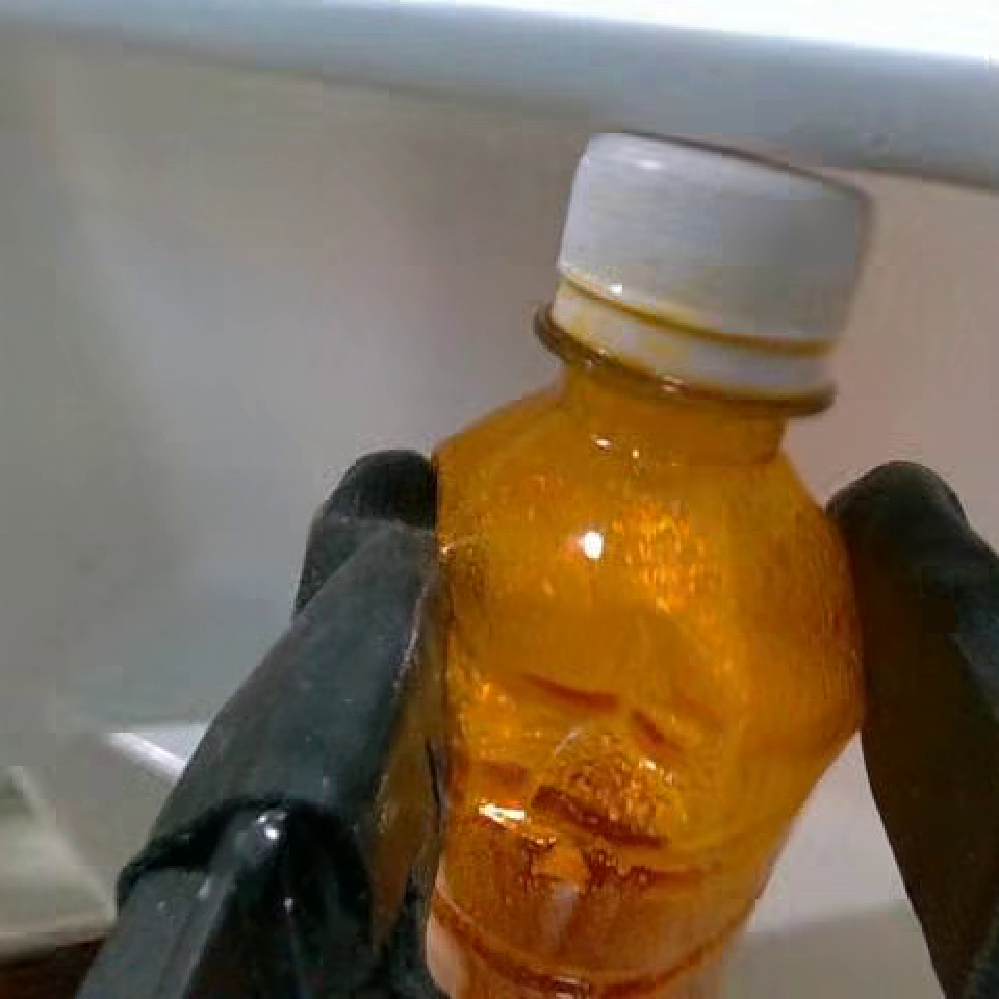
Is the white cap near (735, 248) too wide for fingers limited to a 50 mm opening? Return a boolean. False
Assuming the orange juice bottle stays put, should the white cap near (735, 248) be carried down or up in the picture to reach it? Down.
